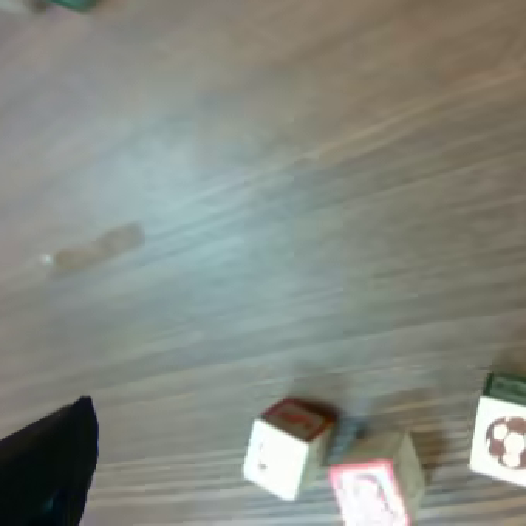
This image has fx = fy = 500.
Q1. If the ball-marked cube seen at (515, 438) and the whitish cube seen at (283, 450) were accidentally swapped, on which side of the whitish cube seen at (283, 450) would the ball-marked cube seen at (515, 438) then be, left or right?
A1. left

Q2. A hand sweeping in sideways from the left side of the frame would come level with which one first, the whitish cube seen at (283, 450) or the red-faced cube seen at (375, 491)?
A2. the whitish cube

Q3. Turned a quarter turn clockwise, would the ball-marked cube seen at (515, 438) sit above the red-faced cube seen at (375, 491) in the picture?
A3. no

